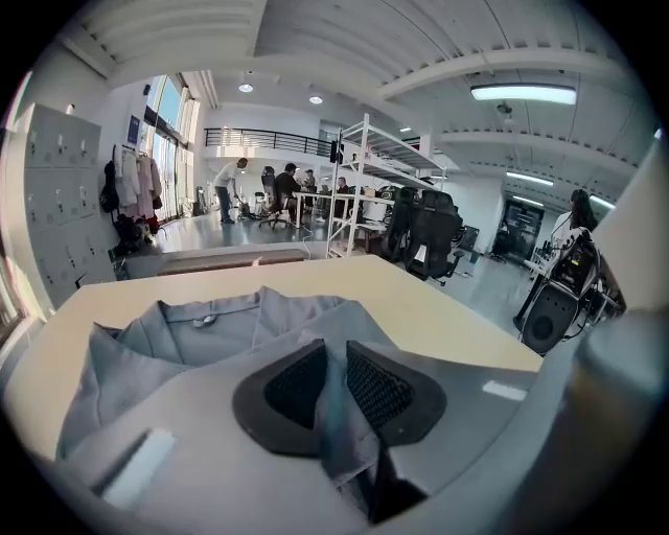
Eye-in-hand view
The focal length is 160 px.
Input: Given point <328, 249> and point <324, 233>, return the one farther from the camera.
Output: point <324, 233>
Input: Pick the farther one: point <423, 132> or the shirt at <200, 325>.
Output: point <423, 132>
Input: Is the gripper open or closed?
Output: It is mostly closed, with fabric pinched between its fingers.
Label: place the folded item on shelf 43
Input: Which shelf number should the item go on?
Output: It should go on shelf 43.
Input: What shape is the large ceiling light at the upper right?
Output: A long rectangle
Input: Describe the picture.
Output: A gripper holds the fabric of a grey collared garment on a table in a bright open workspace with lockers, shelves and people in the background.
